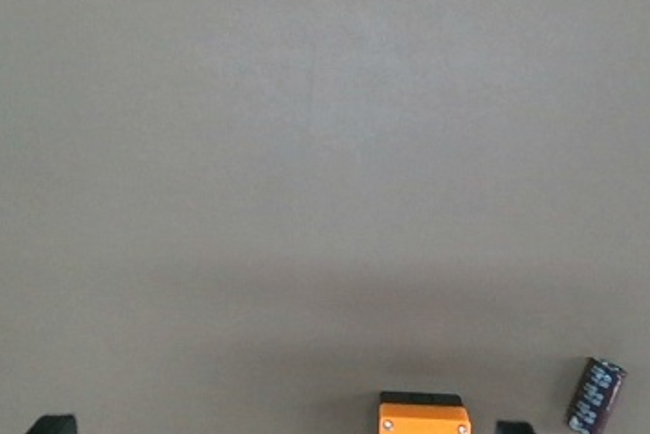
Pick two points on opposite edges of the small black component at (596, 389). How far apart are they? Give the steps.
Actual span ≈ 6.4 cm
Endpoints: (580, 433), (608, 361)
Apparent span = √((608 − 580)² + (433 − 361)²) = 77 px
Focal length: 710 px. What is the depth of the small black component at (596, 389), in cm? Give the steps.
Depth = focal length × actual span / apparent span = 710 × 6.4 / 77 = 59.0 cm
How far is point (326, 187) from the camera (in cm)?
61.7
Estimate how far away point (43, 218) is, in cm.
63.2
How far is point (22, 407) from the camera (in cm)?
64.2
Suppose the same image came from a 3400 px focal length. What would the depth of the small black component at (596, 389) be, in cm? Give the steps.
Depth = focal length × actual span / apparent span = 3400 × 6.4 / 77 = 282.6 cm
